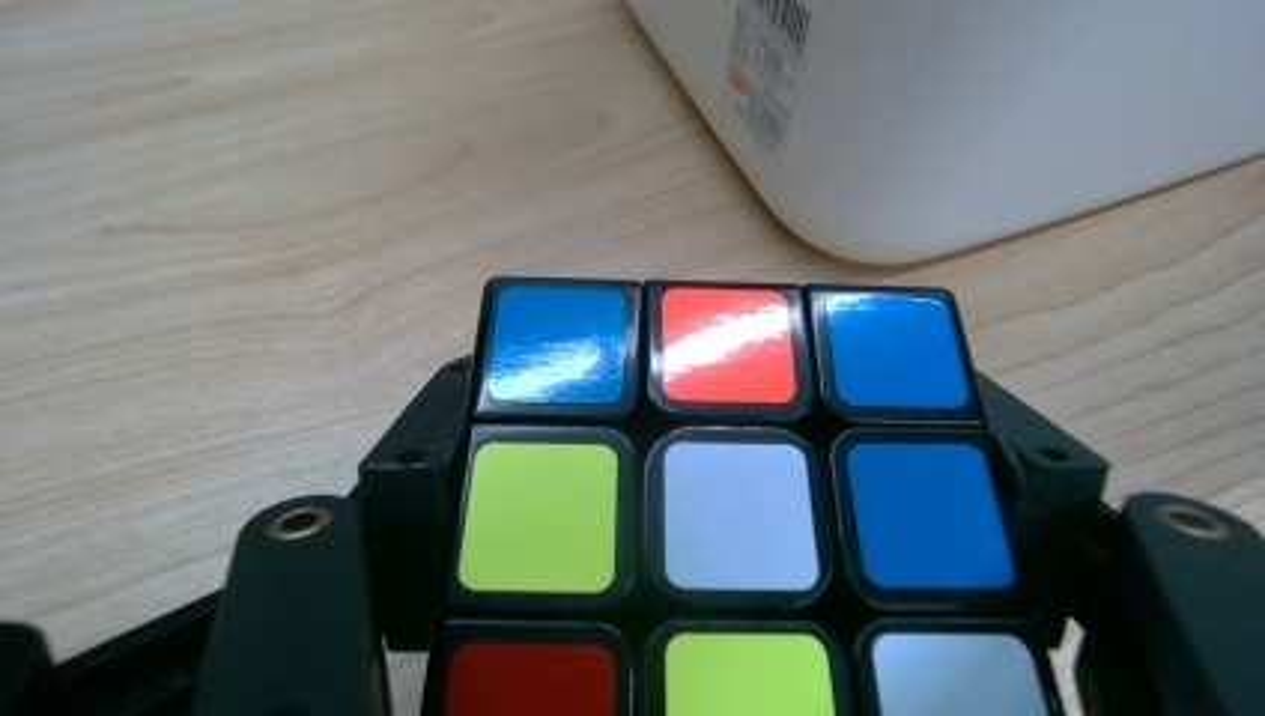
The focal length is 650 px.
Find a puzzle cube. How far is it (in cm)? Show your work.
Pixel: (729, 493)
Endpoints: (454, 496), (1009, 496)
Size in pixels = 1009 - 454 = 555 px
Actual size ~ 6.1 cm
Distance from the camera = focal length * actual size / size in pixels = 650 * 6.1 / 555 = 7.1 cm
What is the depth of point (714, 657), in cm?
6.3
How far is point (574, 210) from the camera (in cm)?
18.0
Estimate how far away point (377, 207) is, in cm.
17.8
